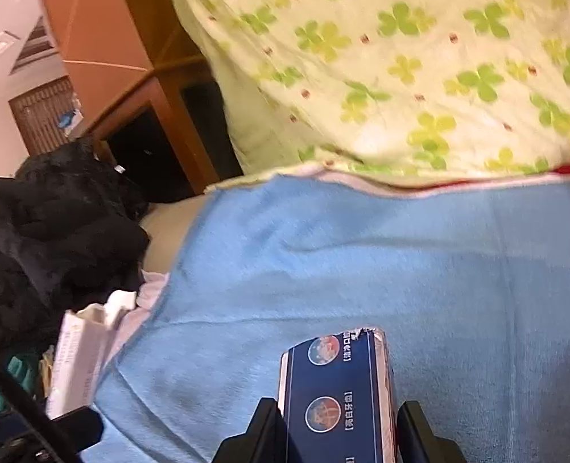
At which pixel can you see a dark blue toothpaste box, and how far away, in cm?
(335,459), 8.2 cm

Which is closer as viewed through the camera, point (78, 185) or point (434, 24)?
point (434, 24)

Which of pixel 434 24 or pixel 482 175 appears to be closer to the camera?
pixel 482 175

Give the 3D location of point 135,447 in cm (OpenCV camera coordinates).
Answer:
(-16.1, 20.4, 28.1)

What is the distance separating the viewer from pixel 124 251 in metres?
0.669

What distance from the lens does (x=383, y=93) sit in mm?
695

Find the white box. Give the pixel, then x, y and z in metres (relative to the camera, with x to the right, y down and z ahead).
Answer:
(79, 362), at (-0.100, 0.054, 0.137)

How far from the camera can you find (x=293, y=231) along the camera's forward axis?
0.522 meters

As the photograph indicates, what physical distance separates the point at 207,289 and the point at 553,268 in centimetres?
46.1

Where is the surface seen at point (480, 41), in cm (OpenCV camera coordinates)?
(38.2, -43.9, 58.9)

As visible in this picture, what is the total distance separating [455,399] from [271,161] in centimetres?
86.2

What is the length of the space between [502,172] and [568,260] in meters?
0.303

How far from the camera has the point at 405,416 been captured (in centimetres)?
8.8

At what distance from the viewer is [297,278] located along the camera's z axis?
44.5 cm

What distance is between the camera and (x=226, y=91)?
943mm

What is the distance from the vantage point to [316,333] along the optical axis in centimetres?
32.9

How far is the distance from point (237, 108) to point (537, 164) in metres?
0.765

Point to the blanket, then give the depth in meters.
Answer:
(500, 311), 0.244 meters

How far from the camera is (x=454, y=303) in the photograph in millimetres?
278

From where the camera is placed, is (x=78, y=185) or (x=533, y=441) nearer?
(x=533, y=441)
